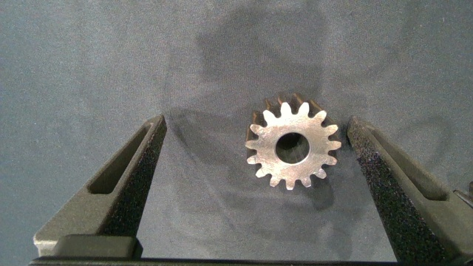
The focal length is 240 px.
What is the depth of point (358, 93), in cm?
12.1
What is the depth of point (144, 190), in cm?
9.7
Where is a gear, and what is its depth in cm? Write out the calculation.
Pixel: (293, 145)
Edge pixels: (253, 116), (321, 166)
Size in the image = √((321 − 253)² + (166 − 116)²) = 84 px
Actual size ≈ 3.9 cm
Distance from the camera = focal length × actual size ÷ size in the image = 240 × 3.9 ÷ 84 = 11.1 cm
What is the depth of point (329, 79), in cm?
12.0
